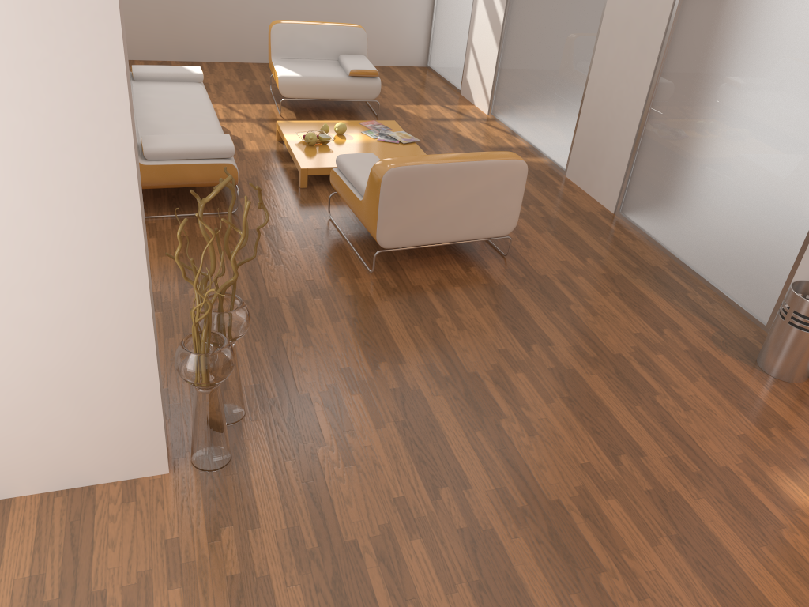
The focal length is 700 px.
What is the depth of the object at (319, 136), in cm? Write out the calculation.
Edges: (299, 138), (333, 138)
Physical size ≈ 25.6 cm
Apparent size = 333 - 299 = 34 px
Depth = focal length * physical size / apparent size = 700 * 25.6 / 34 = 527.1 cm
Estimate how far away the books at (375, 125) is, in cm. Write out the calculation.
Edges: (360, 123), (391, 128)
Physical size ≈ 26.0 cm
Apparent size = sqrt((391 - 360)^2 + (128 - 123)^2) = 31 px
Depth = focal length * physical size / apparent size = 700 * 26.0 / 31 = 587.1 cm
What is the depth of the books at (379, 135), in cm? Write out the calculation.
Edges: (362, 133), (396, 139)
Physical size ≈ 27.5 cm
Apparent size = sqrt((396 - 362)^2 + (139 - 133)^2) = 35 px
Depth = focal length * physical size / apparent size = 700 * 27.5 / 35 = 550.0 cm
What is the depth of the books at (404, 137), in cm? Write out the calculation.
Edges: (386, 133), (419, 141)
Physical size ≈ 27.0 cm
Apparent size = sqrt((419 - 386)^2 + (141 - 133)^2) = 34 px
Depth = focal length * physical size / apparent size = 700 * 27.0 / 34 = 555.9 cm
